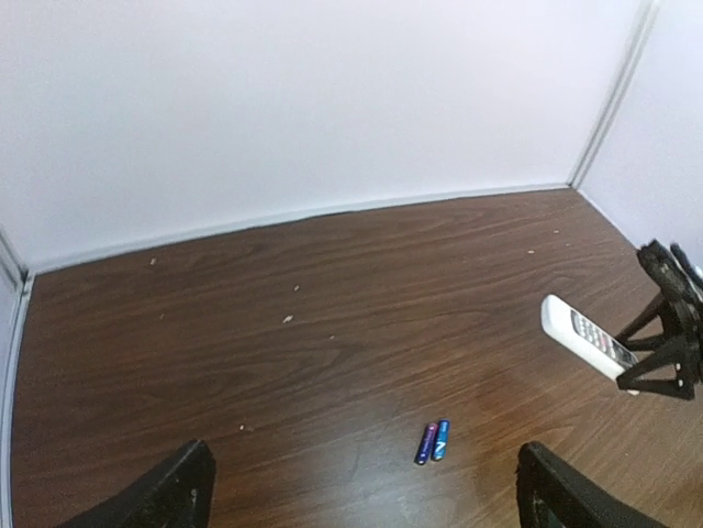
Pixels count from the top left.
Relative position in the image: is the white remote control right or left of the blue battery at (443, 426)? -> right
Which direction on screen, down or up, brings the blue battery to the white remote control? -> up
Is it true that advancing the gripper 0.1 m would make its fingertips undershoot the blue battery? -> yes
